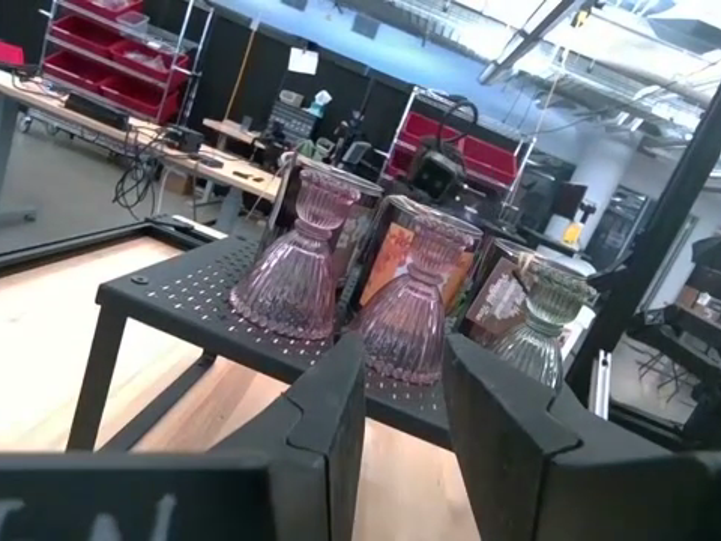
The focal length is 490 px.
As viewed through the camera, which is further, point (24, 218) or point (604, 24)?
point (604, 24)

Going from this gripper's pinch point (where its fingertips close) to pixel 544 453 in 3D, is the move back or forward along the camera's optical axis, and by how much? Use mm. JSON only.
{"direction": "back", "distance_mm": 49}

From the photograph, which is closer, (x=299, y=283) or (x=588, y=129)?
(x=299, y=283)

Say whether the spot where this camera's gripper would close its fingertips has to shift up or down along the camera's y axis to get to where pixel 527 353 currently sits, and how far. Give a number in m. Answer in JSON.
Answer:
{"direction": "down", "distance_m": 0.030}

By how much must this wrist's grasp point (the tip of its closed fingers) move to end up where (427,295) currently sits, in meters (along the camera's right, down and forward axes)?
(0.031, -0.005, 0.193)

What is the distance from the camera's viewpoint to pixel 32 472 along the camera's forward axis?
0.114 feet

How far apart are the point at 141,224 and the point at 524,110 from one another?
148.43 inches

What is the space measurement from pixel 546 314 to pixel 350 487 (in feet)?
0.806

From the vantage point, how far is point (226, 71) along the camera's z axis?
11.023ft

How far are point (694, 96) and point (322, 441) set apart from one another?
14.957 ft

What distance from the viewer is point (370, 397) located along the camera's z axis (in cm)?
25.7

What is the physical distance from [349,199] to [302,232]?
0.035 meters

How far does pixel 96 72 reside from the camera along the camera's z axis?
3.052m

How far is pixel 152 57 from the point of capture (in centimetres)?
307.1

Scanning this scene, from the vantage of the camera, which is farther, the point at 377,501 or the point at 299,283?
the point at 377,501

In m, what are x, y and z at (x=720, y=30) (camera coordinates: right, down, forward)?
(2.449, -1.632, 3.279)

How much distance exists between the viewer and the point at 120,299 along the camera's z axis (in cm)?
25.8

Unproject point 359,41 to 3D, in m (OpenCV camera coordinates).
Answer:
(-0.006, -1.815, 3.858)

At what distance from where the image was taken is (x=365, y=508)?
1.247ft

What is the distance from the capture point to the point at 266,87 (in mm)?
3389

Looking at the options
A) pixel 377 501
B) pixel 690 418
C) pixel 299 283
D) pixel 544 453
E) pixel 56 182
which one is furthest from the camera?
pixel 56 182

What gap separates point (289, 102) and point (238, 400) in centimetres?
312.0

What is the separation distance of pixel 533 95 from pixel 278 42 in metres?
2.031

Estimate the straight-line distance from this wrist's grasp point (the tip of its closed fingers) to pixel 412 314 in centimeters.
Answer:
18.9

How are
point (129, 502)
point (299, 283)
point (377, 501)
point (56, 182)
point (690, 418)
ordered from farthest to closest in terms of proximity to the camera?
point (56, 182) > point (690, 418) > point (377, 501) > point (299, 283) > point (129, 502)

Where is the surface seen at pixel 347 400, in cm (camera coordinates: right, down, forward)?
(-0.2, 1.9, 7.3)

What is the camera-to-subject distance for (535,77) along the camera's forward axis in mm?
3860
